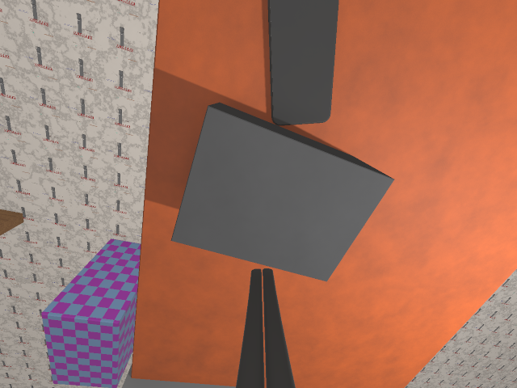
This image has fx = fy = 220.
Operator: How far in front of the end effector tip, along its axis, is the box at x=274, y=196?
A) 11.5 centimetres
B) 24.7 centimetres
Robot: A) 11.5 centimetres
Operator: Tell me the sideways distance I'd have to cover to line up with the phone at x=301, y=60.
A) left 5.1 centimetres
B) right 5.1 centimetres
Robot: B) right 5.1 centimetres
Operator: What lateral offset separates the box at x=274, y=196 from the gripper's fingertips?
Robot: Right 1.5 centimetres
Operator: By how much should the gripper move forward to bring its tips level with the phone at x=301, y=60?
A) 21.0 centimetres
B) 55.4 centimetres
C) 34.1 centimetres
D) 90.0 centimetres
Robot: A) 21.0 centimetres
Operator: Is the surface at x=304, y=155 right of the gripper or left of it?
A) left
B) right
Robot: B) right
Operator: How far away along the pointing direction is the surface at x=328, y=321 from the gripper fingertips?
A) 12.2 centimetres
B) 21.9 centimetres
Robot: B) 21.9 centimetres
